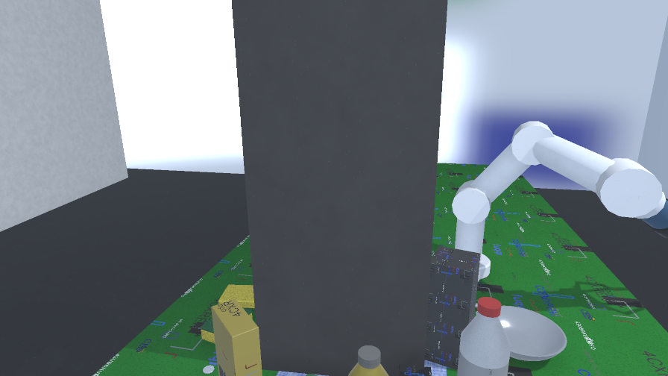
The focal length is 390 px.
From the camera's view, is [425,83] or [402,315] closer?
[425,83]

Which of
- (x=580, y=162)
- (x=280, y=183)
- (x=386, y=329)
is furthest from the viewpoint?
(x=580, y=162)

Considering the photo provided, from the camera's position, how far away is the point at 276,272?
2.081 ft

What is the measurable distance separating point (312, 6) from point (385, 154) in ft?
0.723

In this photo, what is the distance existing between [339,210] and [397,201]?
0.088 m

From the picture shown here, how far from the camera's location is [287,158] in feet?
1.898

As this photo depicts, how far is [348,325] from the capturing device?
0.643 metres

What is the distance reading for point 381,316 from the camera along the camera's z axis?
63.0 cm

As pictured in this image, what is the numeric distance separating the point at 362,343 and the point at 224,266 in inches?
21.47

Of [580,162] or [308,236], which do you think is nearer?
[308,236]

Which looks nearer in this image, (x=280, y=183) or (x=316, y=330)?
(x=280, y=183)

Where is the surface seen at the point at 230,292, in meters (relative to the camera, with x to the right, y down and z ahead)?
(-0.236, 0.239, 0.894)

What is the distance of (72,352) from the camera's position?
206.1 cm

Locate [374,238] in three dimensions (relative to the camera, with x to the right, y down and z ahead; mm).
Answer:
(62, 76, 594)

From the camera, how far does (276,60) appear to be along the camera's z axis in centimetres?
54.2

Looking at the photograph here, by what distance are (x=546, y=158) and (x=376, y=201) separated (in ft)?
1.521

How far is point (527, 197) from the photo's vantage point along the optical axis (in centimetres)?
163.6

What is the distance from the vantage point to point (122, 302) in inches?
98.94

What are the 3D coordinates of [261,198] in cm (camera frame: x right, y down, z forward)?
(-11.2, 1.5, 60.2)

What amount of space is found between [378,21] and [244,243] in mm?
872

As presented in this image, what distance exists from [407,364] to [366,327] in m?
0.094

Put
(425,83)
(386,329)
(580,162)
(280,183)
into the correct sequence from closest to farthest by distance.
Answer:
1. (425,83)
2. (280,183)
3. (386,329)
4. (580,162)

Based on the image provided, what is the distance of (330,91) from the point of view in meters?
0.543
